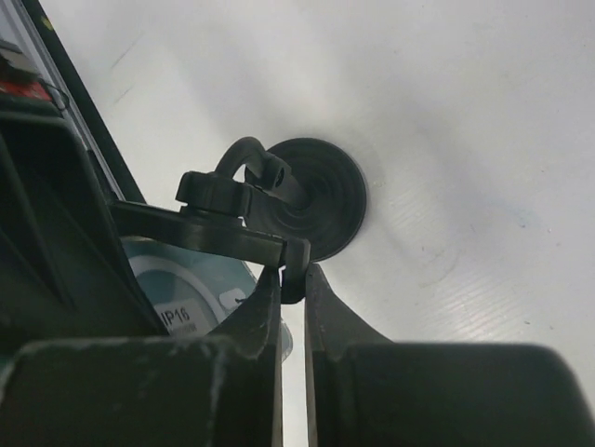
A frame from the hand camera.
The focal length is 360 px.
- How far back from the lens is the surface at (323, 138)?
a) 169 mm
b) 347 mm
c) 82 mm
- b
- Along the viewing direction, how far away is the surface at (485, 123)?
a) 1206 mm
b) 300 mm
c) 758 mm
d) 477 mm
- b
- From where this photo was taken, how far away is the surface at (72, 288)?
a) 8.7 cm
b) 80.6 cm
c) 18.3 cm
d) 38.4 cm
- a
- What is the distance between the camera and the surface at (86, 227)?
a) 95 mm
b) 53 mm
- a
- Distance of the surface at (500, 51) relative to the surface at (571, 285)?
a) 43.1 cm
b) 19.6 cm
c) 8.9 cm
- b
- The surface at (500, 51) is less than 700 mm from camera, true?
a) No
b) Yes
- b
